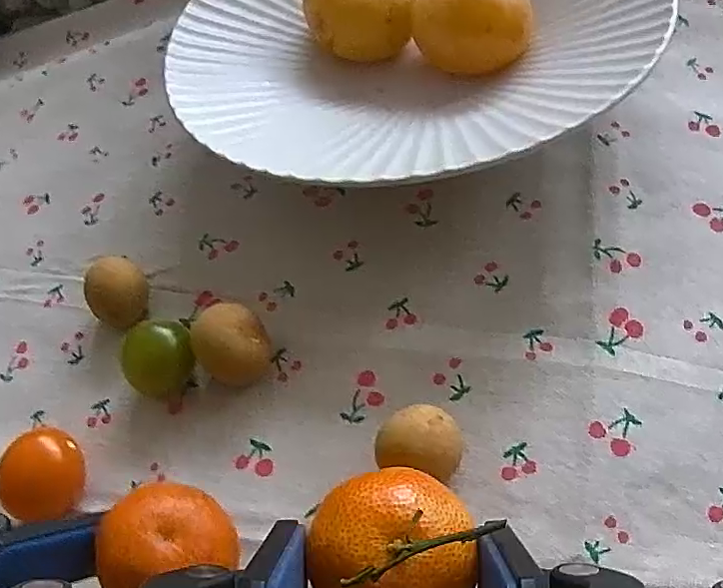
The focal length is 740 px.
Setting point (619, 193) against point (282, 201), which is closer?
point (619, 193)

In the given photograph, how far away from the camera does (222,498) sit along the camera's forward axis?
0.765 ft

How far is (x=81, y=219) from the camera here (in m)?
0.322

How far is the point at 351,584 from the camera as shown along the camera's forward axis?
12.6 cm

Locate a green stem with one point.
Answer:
(397, 553)

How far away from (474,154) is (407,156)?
0.025m

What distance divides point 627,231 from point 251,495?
158 millimetres

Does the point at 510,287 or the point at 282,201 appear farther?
the point at 282,201

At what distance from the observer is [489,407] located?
0.228 meters

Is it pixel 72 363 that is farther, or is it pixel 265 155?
pixel 72 363

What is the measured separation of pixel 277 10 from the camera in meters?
0.331

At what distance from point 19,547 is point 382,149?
17.6cm

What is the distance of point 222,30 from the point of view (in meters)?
0.319

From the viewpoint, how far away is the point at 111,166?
0.336m

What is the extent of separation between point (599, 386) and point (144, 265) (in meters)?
0.184

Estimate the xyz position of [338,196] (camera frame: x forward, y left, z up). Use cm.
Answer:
(29.1, 0.9, 3.9)

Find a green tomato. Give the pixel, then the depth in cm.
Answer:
(158,355), 24.7 cm

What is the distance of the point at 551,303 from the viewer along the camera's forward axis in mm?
241

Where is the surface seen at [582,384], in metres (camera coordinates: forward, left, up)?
(0.224, -0.069, -0.028)
